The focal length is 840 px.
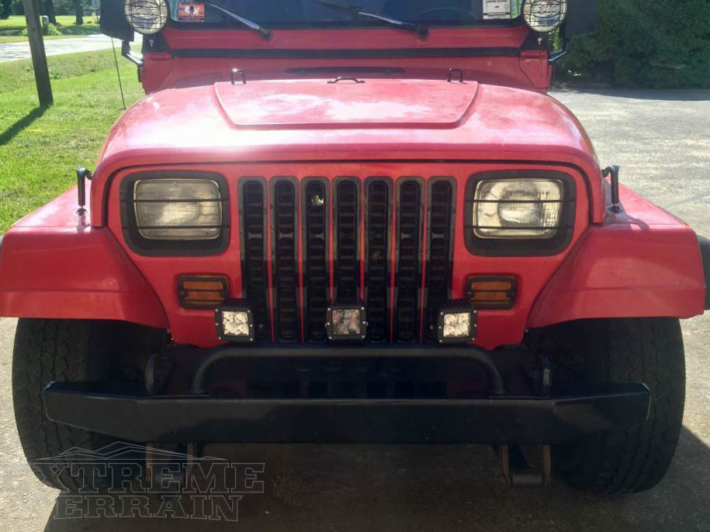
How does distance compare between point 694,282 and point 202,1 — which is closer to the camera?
point 694,282

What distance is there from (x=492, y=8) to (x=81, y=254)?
2.32 metres

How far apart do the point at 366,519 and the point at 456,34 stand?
2.19 m

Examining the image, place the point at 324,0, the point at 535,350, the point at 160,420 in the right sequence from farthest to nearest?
the point at 324,0
the point at 535,350
the point at 160,420

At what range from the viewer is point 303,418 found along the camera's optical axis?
2.52 m

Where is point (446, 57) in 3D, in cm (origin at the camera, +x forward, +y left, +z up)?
(388, -42, 96)

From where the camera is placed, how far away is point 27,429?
2.90m

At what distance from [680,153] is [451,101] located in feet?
29.0

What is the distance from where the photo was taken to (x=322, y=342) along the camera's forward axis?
8.74ft

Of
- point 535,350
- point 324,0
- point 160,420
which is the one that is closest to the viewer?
point 160,420

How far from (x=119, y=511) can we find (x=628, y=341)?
1.96 metres

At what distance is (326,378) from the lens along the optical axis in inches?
106

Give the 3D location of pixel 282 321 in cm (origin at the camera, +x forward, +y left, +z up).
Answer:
(270, 23, -18)

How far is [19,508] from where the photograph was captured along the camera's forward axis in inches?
123

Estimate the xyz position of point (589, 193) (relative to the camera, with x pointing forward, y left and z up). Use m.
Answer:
(2.59, -0.72, 0.22)

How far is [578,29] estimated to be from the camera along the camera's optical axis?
399cm

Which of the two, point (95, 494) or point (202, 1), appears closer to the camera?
point (95, 494)

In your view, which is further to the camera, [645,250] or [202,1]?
[202,1]

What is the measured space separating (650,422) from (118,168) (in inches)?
76.3

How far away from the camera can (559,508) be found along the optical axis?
3145 mm

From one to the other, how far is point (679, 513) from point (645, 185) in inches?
249

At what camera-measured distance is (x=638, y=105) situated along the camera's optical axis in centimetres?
1605

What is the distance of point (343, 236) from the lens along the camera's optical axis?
8.56 ft
